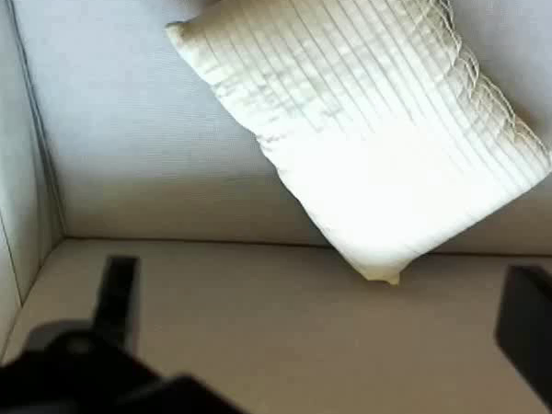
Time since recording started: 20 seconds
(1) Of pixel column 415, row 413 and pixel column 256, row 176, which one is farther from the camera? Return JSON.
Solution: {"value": "pixel column 256, row 176"}
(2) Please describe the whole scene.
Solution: A cream pillow with stitched lines and a ruffled edge rests at an angle on what looks like a pale upholstered sofa. The sofa's back, seat and part of its left side are visible. Dark, blurry gripper parts show at the lower left and the right edge.
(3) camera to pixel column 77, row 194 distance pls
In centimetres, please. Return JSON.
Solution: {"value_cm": 94}
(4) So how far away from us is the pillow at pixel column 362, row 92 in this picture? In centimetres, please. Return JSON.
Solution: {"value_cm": 72}
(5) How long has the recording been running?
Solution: 20 seconds
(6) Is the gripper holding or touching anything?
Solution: No, nothing visible
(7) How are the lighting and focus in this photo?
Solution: A bright patch is overexposed, while the dark parts at the bottom and right edges are blurry.
